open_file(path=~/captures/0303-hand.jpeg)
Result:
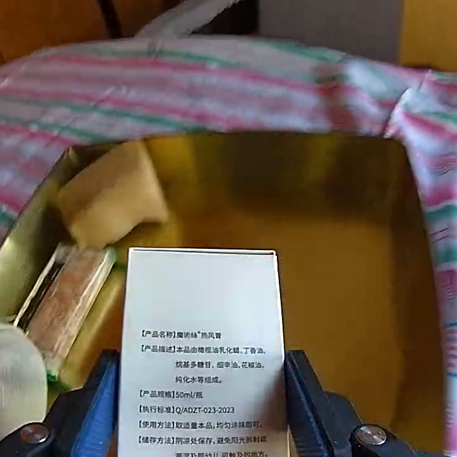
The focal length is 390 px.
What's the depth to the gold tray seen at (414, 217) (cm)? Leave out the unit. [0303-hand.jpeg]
21.4
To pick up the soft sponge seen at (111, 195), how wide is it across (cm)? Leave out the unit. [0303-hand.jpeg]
7.9
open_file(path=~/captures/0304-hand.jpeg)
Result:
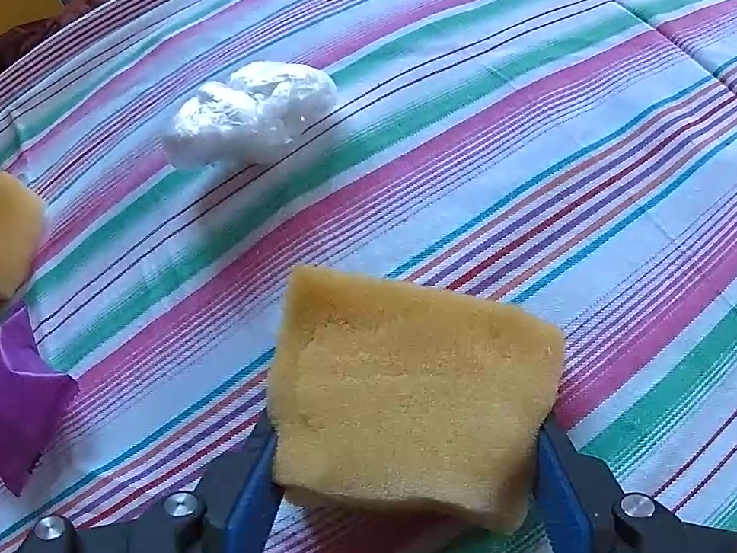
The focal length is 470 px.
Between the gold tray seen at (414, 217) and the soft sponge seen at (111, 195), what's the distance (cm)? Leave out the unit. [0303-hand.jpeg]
20.6
